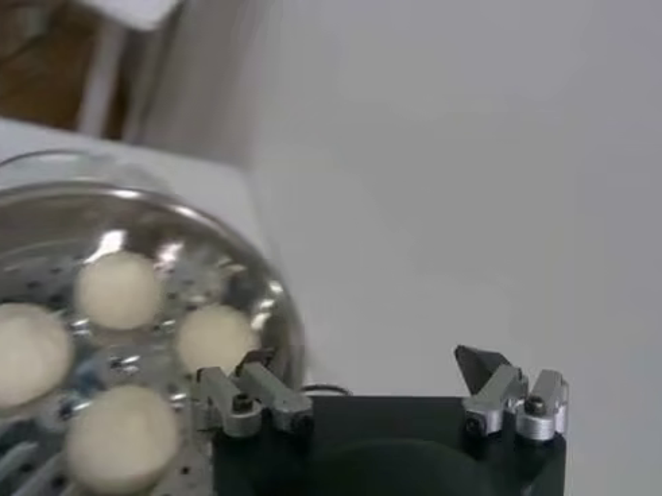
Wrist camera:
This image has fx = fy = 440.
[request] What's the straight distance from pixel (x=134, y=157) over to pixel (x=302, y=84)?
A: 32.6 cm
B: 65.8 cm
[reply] A
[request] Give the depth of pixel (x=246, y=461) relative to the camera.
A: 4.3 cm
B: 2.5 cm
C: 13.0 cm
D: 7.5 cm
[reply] C
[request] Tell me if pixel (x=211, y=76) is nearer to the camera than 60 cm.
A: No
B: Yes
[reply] A
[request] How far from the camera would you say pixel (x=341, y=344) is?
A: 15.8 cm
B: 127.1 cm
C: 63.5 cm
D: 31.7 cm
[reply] C
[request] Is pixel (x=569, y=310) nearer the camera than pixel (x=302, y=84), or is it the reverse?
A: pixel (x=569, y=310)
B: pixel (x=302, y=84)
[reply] A
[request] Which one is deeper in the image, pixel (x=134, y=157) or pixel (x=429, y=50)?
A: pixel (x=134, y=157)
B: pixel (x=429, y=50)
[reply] A
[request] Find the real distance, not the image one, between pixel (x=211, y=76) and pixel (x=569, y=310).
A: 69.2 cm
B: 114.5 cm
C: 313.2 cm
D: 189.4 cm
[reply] B
